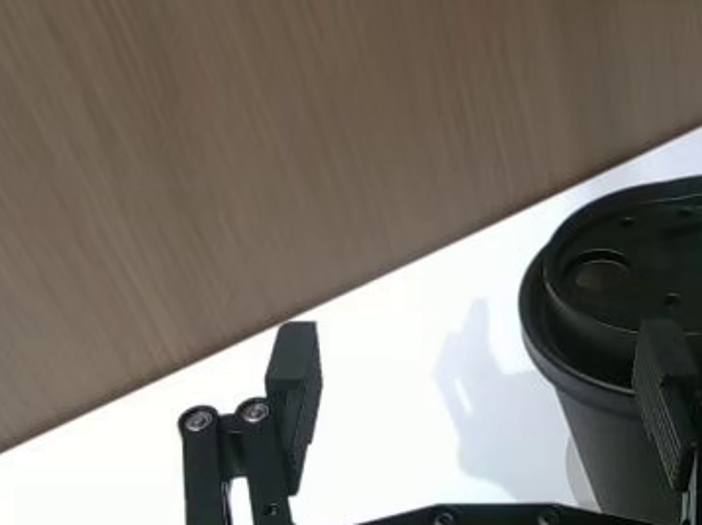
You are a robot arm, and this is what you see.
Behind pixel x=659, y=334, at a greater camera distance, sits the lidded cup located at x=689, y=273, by 31 millimeters.
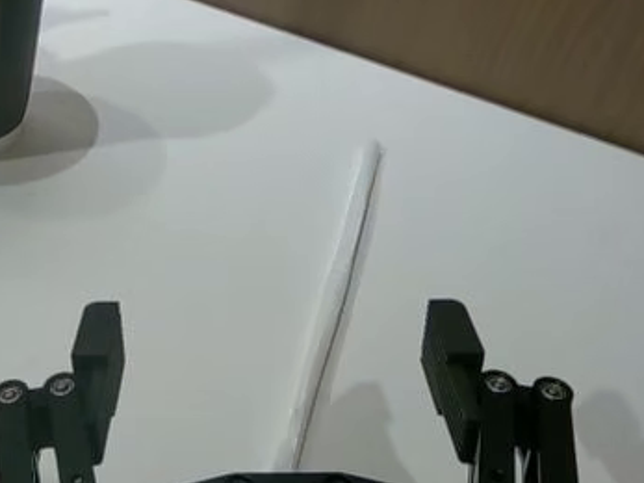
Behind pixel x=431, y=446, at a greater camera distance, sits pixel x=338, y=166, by 108 millimeters.
